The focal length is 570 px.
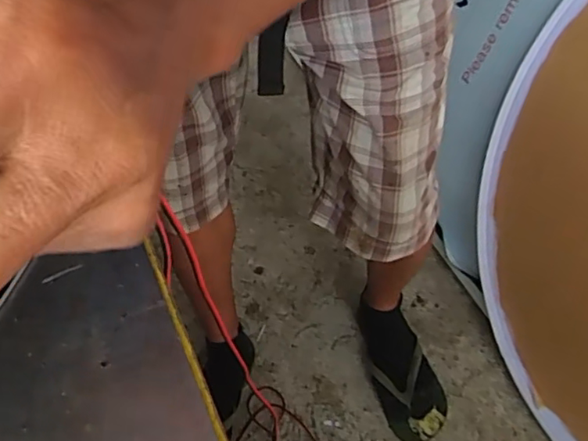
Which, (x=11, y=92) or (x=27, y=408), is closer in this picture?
(x=11, y=92)

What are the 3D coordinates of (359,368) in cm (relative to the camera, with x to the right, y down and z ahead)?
(11.3, 26.2, 101.1)

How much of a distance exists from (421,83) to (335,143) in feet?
0.380

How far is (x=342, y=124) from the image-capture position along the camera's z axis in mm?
580

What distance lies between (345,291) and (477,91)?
1.353ft

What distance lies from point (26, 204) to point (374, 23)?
427 mm

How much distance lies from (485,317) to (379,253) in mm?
459

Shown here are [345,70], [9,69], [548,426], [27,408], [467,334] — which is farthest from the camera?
[467,334]

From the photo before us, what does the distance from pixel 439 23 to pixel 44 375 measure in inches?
17.29

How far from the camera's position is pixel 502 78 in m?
0.997

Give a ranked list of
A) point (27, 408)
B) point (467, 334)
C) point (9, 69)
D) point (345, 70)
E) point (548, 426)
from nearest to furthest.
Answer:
point (9, 69) < point (27, 408) < point (345, 70) < point (548, 426) < point (467, 334)

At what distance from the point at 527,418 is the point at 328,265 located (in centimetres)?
42.1

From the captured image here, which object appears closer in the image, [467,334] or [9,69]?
[9,69]

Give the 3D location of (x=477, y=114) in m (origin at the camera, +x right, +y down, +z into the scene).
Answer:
(0.309, -0.179, 1.034)

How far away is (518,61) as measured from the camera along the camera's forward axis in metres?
0.973

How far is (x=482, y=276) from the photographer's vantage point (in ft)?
3.474

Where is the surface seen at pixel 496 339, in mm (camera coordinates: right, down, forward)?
(352, 211, 1039)

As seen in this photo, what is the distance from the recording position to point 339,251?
1107mm

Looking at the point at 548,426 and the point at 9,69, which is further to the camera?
the point at 548,426

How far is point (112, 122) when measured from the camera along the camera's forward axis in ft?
0.386

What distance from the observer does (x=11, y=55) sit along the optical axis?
10.3 centimetres

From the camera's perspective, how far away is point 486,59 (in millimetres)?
1018

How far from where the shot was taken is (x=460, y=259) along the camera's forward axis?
3.592 ft
